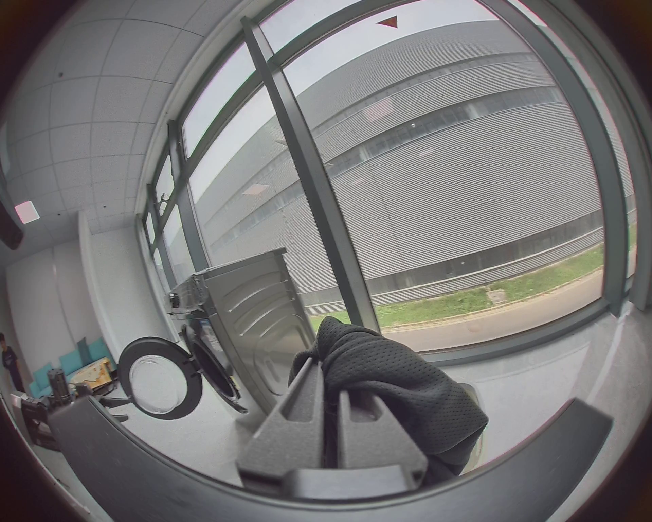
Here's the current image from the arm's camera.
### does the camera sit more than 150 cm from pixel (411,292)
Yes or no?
no

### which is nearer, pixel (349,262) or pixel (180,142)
Pixel (349,262) is in front.

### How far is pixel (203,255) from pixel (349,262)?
Close to 156.6 cm.

